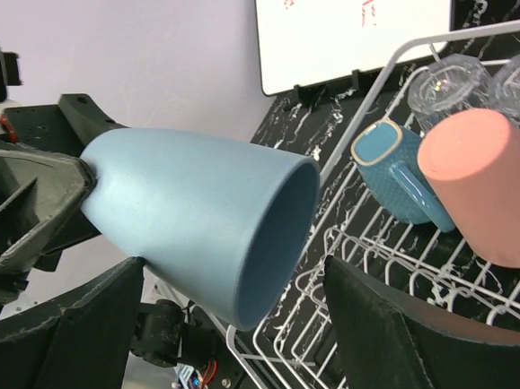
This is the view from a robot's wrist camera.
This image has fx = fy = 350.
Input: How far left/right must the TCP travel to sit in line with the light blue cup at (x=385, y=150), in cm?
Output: 14.4 cm right
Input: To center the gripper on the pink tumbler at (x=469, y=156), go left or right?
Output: right
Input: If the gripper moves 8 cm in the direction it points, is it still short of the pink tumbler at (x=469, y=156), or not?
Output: yes
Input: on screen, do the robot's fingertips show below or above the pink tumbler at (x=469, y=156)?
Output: below
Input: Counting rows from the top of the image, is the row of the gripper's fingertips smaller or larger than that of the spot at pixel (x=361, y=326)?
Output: smaller
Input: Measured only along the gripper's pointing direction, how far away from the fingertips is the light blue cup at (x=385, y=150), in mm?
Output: 181 mm
